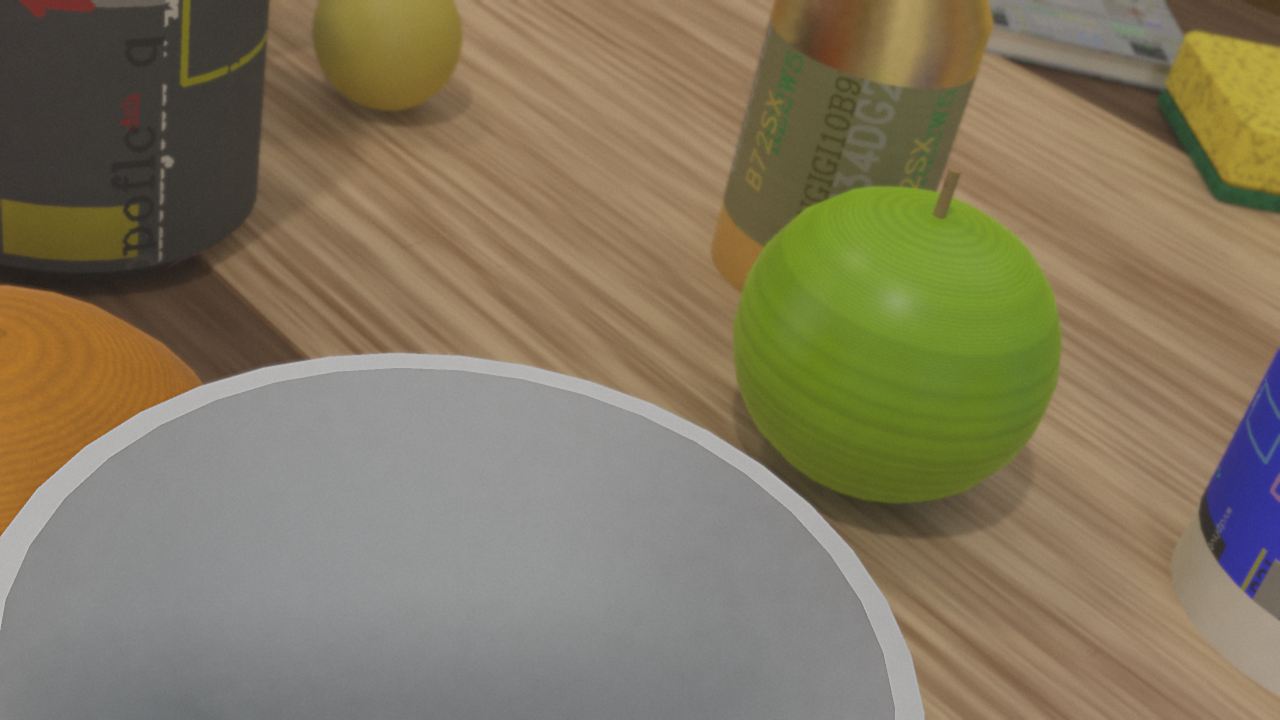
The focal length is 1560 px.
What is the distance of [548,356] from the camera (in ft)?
1.131

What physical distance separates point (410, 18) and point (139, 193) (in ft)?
0.344

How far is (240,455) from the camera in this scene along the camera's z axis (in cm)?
17.9

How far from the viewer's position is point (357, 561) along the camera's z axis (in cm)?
19.9

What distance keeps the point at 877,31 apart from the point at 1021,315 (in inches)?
3.11

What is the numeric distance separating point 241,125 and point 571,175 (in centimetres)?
10.5

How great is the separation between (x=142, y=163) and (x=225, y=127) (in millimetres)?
21

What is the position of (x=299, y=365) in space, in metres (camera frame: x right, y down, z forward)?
(-0.039, 0.001, 0.180)

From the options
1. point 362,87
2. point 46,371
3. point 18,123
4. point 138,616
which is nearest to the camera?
point 138,616

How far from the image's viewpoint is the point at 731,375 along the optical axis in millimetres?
353

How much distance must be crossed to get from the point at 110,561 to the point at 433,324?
180 mm

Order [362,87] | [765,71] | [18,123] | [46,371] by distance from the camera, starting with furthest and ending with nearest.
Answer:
[362,87] > [765,71] > [18,123] > [46,371]

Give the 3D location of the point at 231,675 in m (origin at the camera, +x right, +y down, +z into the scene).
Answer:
(-0.052, 0.040, 0.200)

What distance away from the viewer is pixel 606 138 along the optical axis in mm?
438

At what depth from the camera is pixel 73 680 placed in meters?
0.170

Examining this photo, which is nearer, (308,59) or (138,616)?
(138,616)

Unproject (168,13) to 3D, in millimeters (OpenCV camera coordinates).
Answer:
(-91, -67, 302)

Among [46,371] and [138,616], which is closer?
[138,616]

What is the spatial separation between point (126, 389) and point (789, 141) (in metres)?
0.190

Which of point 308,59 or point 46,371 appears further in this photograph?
point 308,59

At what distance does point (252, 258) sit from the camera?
35.3 cm

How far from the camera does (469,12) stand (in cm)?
49.1

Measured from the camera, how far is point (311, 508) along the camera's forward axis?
19.1 centimetres
